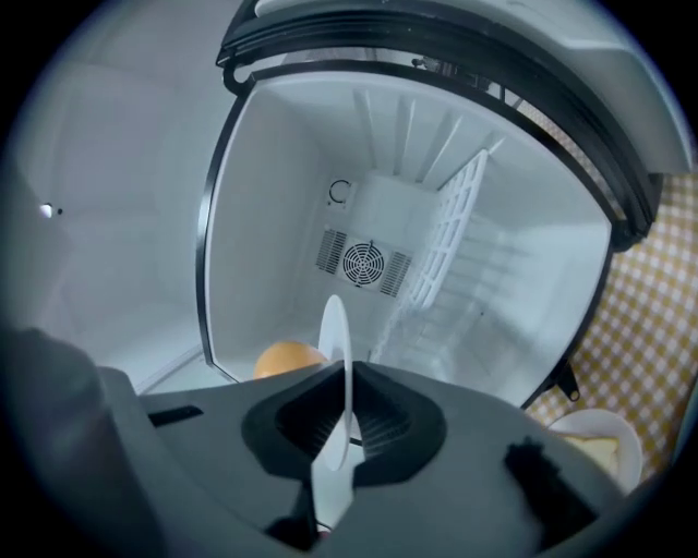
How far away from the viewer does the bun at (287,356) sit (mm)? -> 109
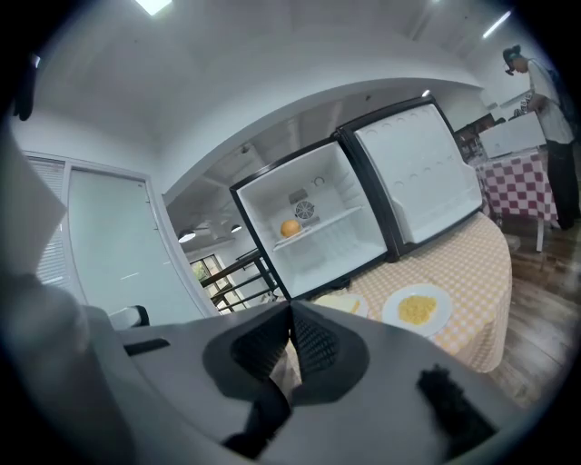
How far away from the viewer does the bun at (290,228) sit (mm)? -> 513
